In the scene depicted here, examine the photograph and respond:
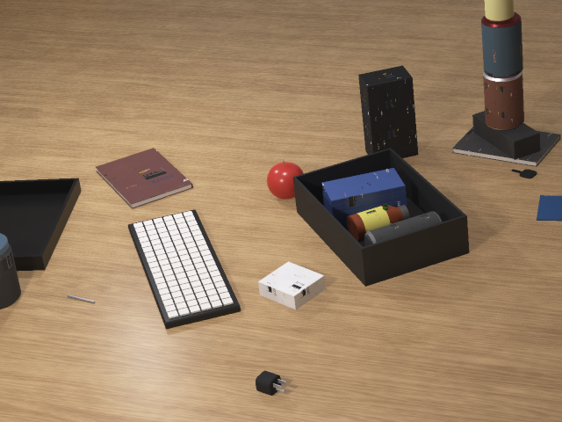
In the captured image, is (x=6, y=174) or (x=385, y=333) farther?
(x=6, y=174)

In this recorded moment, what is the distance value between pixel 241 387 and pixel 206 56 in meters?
1.291

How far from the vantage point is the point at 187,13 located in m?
3.873

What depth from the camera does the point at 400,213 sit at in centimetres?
285.5

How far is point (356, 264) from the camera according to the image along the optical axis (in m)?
2.741

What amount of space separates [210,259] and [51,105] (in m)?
0.836

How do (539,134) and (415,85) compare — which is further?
(415,85)

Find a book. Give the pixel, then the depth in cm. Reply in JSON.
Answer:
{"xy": [143, 178], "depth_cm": 313.8}

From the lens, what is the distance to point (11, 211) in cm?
309.4

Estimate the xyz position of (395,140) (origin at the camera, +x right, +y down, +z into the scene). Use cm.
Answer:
(22.1, -13.6, 308.9)

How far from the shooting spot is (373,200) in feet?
9.427

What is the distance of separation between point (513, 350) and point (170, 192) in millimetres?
846

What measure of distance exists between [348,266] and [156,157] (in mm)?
594

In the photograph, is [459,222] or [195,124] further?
[195,124]

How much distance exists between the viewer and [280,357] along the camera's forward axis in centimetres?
257.4

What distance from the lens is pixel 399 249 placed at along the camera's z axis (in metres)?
2.722

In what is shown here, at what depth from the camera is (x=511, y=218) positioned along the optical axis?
287.1cm

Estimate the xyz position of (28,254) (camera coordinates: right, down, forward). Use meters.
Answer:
(-0.464, 0.080, 2.943)
